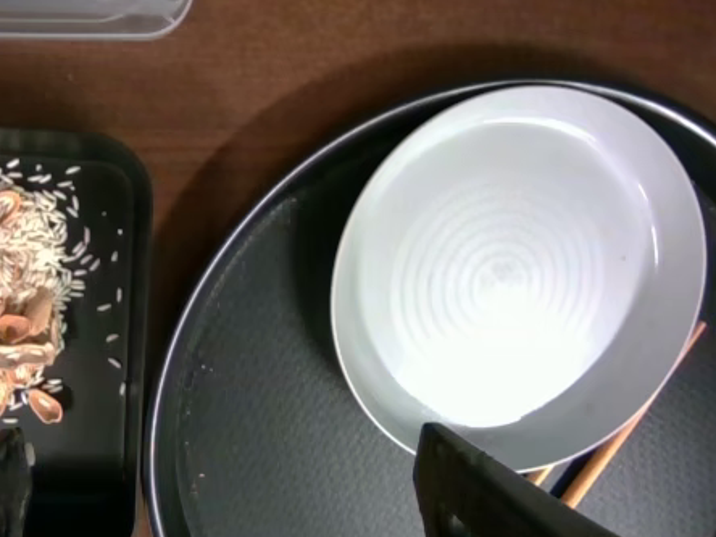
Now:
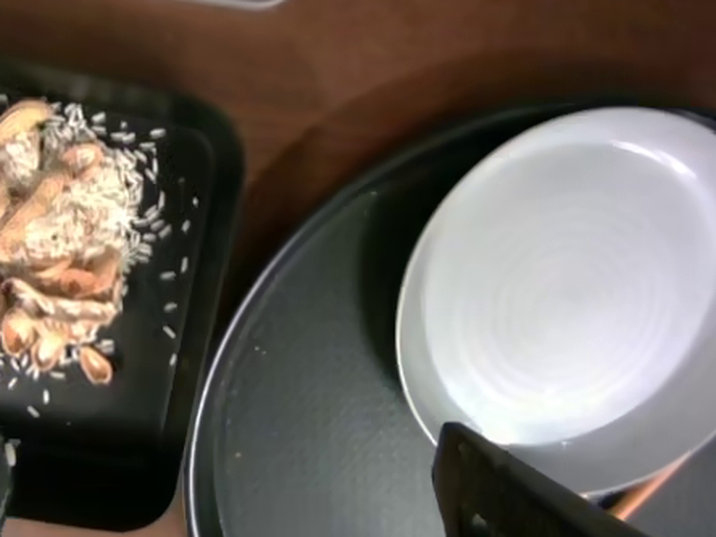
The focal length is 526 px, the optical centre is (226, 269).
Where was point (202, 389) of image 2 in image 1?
[149, 415]
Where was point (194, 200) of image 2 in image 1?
[119, 231]
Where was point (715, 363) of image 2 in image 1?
[653, 319]
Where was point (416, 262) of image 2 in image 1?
[342, 260]
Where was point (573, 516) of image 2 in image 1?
on the gripper
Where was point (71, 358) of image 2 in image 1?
[21, 402]
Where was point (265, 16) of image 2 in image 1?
[161, 44]
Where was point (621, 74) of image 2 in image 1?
[516, 54]
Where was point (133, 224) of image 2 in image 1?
[62, 263]
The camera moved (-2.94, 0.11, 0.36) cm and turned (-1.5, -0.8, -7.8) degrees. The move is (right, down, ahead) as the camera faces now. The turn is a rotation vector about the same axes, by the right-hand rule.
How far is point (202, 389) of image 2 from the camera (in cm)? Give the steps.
Match in image 1: (149, 415)
Lens distortion: small
With the camera's turn undone = (149, 415) rotated by (1.5, 0.8, 7.8) degrees = (139, 389)
Disparity in x = 139 - 202 = -63 px
Pixels from centre = 139 - 226 = -87 px
Depth = (focal length * move right - pixels from centre * move ahead) / disparity = (526 * (-2.94) - (-87) * 0.36) / (-63) = (-1546.44 - (-31.32)) / (-63) = -1515.12 / (-63) = 24.0 cm
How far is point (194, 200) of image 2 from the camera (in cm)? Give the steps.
Match in image 1: (119, 231)
Lens distortion: small
With the camera's turn undone = (119, 231) rotated by (1.5, 0.8, 7.8) degrees = (133, 204)
Disparity in x = 133 - 194 = -61 px
Pixels from centre = 133 - 226 = -93 px
Depth = (focal length * move right - pixels from centre * move ahead) / disparity = (526 * (-2.94) - (-93) * 0.36) / (-61) = (-1546.44 - (-33.48)) / (-61) = -1512.96 / (-61) = 24.8 cm
